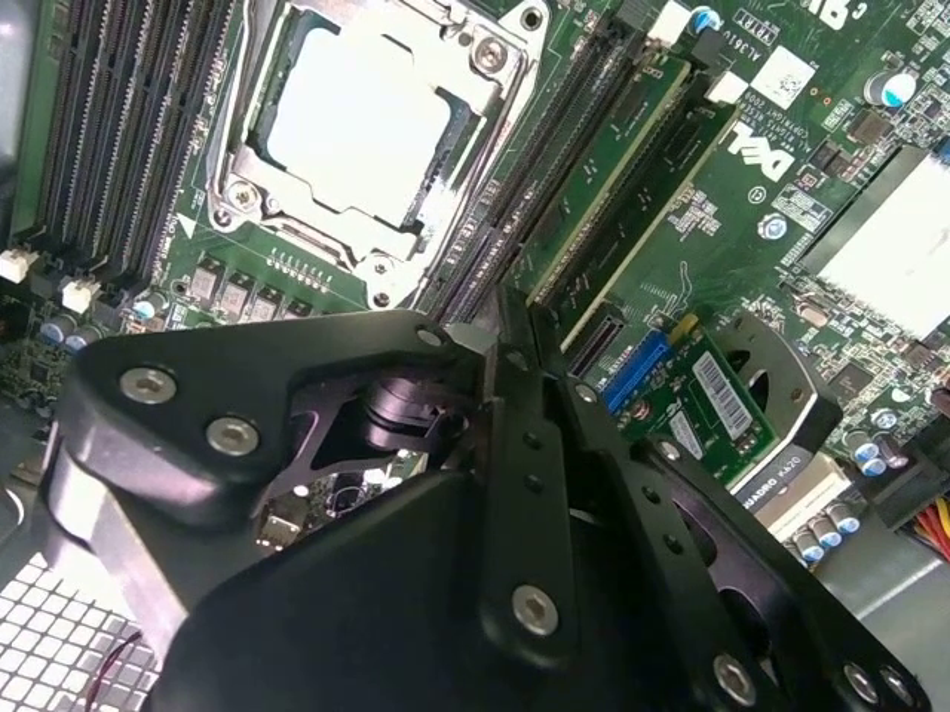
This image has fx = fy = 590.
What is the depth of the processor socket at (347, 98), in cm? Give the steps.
Physical span ≈ 7.4 cm
Opposite edges: (244, 45), (487, 170)
Span in pixels = √((487 - 244)² + (170 - 45)²) = 273 px
Distance = focal length × physical span / span in pixels = 590 × 7.4 / 273 = 16.0 cm
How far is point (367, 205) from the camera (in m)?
0.175
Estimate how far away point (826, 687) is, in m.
0.079
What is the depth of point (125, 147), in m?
0.173
